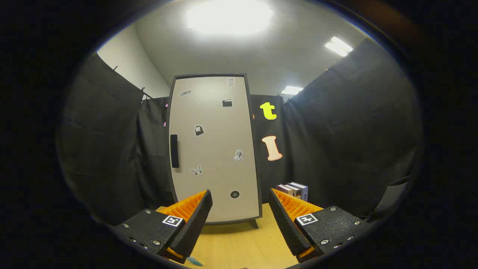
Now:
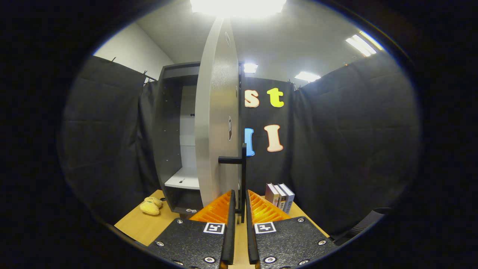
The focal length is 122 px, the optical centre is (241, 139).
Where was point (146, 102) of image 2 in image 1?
[144, 118]
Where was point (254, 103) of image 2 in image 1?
hidden
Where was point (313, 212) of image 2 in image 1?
hidden
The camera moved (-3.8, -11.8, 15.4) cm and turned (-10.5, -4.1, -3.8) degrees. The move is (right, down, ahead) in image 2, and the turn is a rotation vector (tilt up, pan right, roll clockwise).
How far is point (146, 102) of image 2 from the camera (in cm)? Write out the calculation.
In image 1: (144, 118)
Lens distortion: too large to triangulate
Estimated depth ≈ 91.0 cm
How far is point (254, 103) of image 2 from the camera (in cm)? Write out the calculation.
In image 1: hidden, so can't triangulate
Estimated depth ≈ 129.0 cm
